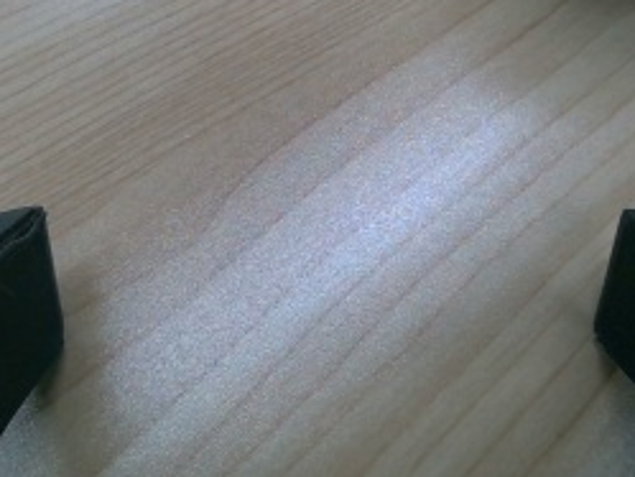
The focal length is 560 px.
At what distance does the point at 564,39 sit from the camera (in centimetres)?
12.6

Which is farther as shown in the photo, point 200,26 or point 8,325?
point 200,26

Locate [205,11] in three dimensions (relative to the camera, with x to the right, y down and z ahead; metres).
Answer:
(-0.025, -0.051, 0.124)

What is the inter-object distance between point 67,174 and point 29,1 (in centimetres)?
4.8

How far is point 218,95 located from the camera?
11.5 centimetres

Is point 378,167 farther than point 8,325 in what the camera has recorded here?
Yes

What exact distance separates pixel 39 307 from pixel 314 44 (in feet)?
0.259

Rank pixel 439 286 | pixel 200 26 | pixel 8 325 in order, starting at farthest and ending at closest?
pixel 200 26 > pixel 439 286 > pixel 8 325

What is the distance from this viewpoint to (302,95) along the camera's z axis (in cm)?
11.6

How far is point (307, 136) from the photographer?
0.369 ft

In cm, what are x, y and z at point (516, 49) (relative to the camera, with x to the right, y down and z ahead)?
(4.4, -4.2, 12.4)

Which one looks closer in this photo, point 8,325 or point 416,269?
point 8,325

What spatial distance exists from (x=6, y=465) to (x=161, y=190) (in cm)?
5.4

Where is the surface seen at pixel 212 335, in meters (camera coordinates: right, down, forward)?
(-0.018, 0.017, 0.096)

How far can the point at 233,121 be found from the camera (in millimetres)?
113

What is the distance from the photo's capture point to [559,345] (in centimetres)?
9.9

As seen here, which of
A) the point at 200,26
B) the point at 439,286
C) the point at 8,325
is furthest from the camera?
the point at 200,26

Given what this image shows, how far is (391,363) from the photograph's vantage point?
9.6cm

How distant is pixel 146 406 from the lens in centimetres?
9.0

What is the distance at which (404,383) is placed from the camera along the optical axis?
0.094 metres

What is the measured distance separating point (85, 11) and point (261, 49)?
1.63 inches

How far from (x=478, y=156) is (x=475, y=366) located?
42mm

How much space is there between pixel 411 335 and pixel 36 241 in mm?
63
